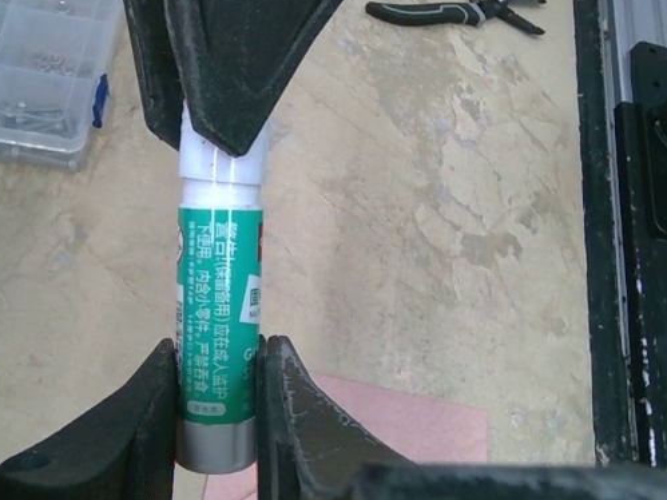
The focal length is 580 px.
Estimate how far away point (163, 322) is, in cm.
35.1
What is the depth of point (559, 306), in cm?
40.2
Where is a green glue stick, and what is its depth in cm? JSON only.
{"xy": [221, 203], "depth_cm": 12.1}
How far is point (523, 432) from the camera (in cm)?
36.0
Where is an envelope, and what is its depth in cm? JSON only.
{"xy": [429, 428], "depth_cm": 35.0}
